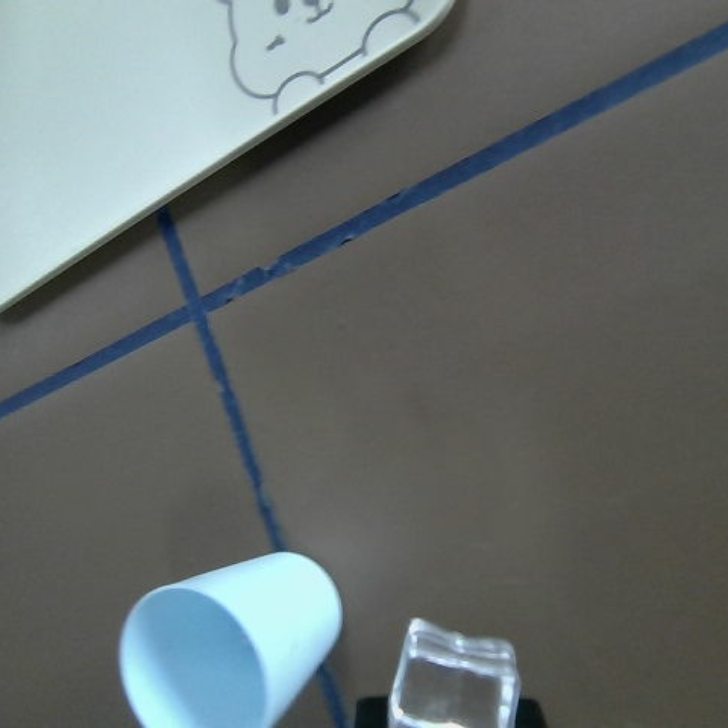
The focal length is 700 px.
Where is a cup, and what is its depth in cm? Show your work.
Position in the image: (222, 648)
Edges: (120, 640), (334, 640)
Size in the image = 334 - 120 = 214 px
Actual size ≈ 9.8 cm
Depth = focal length · actual size / size in the image = 700 · 9.8 / 214 = 32.1 cm
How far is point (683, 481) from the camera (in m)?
0.289
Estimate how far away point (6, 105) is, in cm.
43.1
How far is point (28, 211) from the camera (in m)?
0.427
